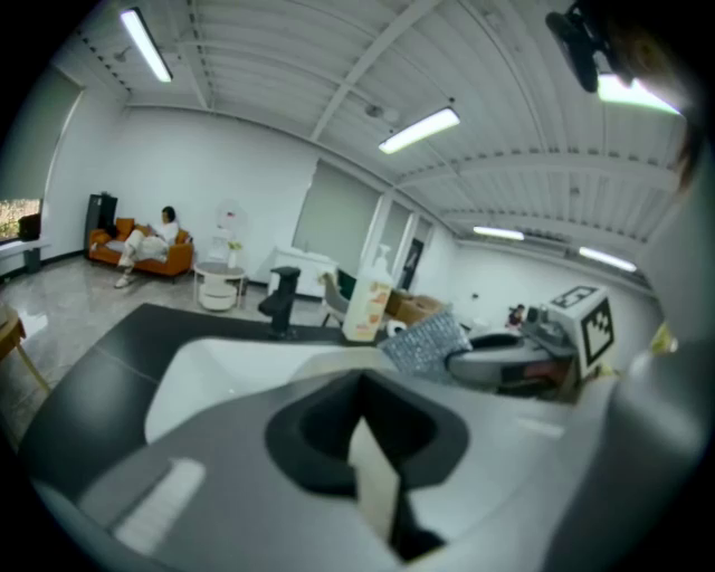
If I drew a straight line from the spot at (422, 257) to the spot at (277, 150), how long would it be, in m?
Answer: 3.830 m
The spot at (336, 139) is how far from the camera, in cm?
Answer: 223.2 cm
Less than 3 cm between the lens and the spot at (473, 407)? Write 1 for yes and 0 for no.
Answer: 0
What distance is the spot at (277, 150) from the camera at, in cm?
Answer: 206.3 cm
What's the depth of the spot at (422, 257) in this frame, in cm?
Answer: 412.0 cm
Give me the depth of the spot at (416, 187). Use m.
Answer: 3.103 m
